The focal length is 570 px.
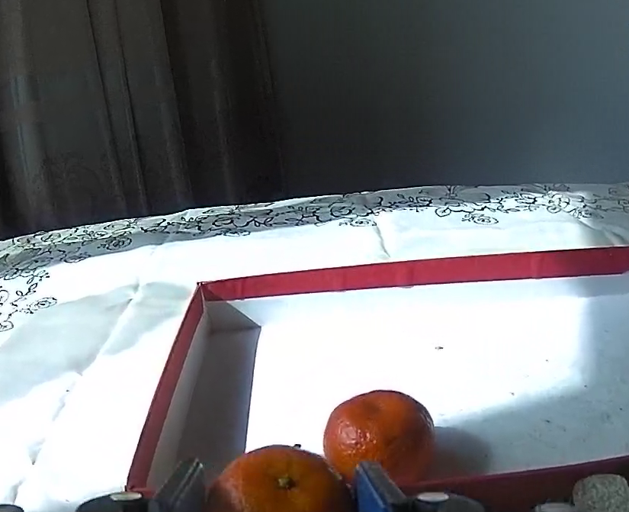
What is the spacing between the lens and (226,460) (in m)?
0.241

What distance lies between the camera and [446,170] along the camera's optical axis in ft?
4.112

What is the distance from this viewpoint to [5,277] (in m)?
0.485

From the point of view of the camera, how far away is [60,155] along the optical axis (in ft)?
2.479

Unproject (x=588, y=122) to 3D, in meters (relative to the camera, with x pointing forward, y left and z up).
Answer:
(1.110, -0.592, 0.304)

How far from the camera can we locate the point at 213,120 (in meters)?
1.184

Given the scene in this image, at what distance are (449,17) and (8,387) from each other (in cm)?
112.8

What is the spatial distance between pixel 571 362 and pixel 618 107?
3.305 feet

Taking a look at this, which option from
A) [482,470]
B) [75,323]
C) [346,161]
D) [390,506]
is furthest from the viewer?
[346,161]

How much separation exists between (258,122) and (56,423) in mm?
1125

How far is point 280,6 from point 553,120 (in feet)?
2.169

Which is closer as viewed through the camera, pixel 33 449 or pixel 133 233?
pixel 33 449

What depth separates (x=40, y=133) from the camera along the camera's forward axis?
689mm

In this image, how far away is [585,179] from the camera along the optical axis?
115.4cm

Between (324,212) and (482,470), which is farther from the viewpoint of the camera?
(324,212)

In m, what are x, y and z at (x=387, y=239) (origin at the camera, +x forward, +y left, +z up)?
(0.492, -0.063, 0.015)

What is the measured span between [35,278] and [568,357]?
0.444 metres

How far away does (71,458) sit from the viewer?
248mm

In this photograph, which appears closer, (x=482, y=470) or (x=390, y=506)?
(x=390, y=506)

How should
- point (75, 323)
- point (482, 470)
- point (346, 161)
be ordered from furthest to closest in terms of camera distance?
point (346, 161) > point (75, 323) > point (482, 470)

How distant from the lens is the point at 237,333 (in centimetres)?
35.1

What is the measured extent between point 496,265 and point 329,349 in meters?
0.123

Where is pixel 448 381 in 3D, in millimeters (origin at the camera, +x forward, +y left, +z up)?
(288, -71, -64)
